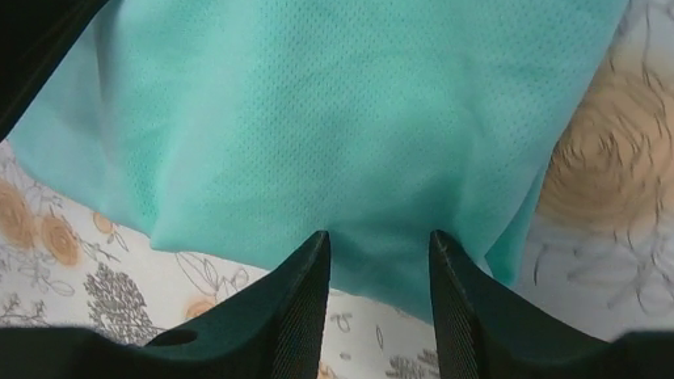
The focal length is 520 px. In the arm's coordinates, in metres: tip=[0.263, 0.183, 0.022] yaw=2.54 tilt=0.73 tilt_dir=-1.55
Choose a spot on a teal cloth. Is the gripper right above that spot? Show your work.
Teal cloth: at (354, 49)
Where the gripper would land: (378, 242)
Offset right in the image ≈ -0.003 m
Offset up in the image ≈ 0.055 m
Image right, in the arm's axes = (cos(yaw), sin(yaw)) = (cos(2.54), sin(2.54)) = (-0.824, 0.566)
Image up, in the arm's axes = (-sin(yaw), cos(yaw)) = (-0.566, -0.824)
Move = offset right × image right + offset up × image up = -0.003 × (-0.824, 0.566) + 0.055 × (-0.566, -0.824) = (-0.029, -0.047) m
Goal = tip + move = (0.263, 0.183) + (-0.029, -0.047) = (0.234, 0.136) m
Length of the move = √((-0.029)² + (-0.047)²) = 0.055 m
Lined up (within 0.02 m)? 0.055 ≥ 0.02, so no
